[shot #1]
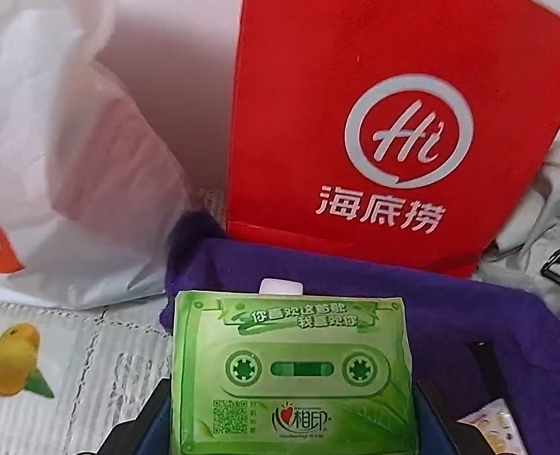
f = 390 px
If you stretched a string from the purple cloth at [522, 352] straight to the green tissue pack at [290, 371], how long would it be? 318 millimeters
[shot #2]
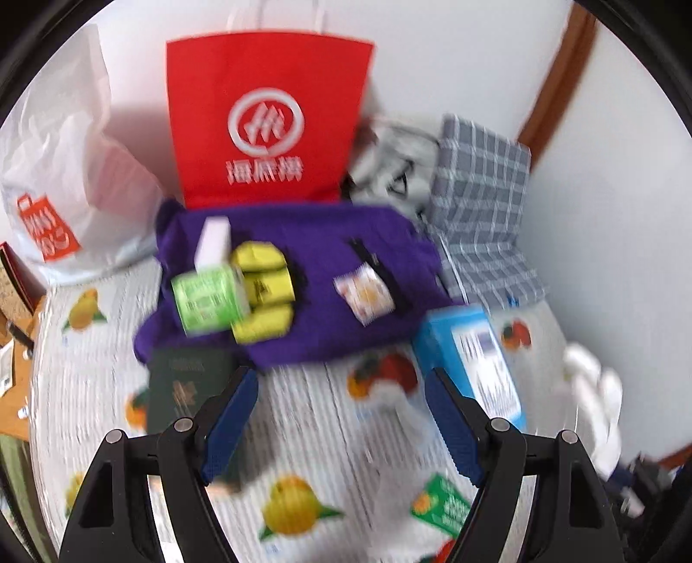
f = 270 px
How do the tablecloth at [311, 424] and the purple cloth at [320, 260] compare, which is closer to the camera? the tablecloth
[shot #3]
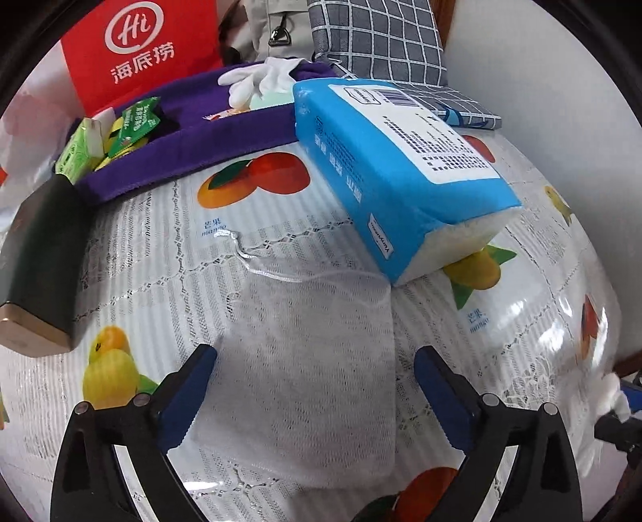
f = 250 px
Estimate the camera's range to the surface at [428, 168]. 97 millimeters
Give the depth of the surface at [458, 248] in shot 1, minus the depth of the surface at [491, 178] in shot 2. -50 millimeters
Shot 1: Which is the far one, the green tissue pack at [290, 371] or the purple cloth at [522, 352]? the purple cloth
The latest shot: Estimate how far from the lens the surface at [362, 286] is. 131 millimeters
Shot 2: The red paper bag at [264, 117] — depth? 237 millimeters
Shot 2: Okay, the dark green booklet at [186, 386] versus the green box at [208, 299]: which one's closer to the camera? the dark green booklet
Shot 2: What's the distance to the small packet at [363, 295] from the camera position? 327 millimeters
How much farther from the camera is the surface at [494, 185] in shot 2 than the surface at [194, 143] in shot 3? 214 millimeters
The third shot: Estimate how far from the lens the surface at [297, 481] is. 85 millimeters
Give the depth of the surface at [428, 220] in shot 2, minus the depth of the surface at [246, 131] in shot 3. 207 millimeters
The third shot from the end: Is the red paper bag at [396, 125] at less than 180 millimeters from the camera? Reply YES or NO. NO
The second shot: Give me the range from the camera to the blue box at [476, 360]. 250 millimeters
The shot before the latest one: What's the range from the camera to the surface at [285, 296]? 278 millimeters
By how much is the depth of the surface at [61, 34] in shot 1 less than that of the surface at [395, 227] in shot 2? 244 millimeters
